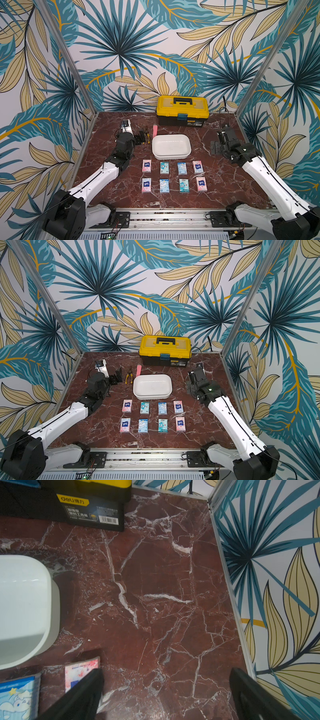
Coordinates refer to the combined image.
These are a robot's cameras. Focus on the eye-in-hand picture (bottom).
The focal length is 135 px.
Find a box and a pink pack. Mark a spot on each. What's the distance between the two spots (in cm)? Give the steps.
Box: pixel (47, 596), depth ≈ 22.1 cm
Pink pack: pixel (79, 672), depth ≈ 23.7 cm
Difference across the image ≈ 13.1 cm
Depth difference = 23.7 - 22.1 = 1.6 cm
Total distance = sqrt(difference across the image^2 + depth difference^2) = sqrt(13.1^2 + 1.6^2) = 13.2 cm
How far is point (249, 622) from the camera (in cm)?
41.9
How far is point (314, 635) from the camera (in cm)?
27.6
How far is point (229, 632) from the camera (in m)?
0.371
